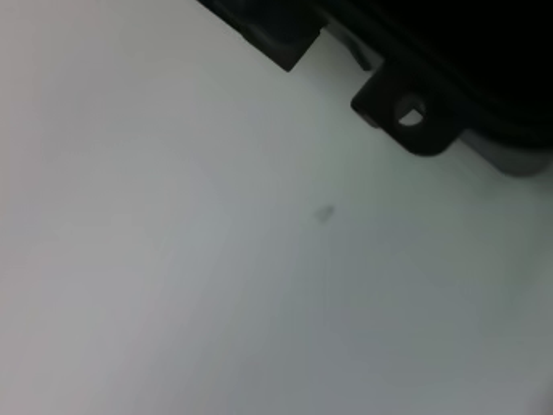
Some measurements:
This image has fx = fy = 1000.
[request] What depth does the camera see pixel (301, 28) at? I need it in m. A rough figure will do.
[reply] 0.22
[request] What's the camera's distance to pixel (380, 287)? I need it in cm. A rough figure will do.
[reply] 28
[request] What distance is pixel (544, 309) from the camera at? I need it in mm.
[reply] 270
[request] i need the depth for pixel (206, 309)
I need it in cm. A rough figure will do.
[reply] 29
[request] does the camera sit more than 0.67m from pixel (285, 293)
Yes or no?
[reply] no
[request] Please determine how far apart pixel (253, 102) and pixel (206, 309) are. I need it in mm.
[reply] 61
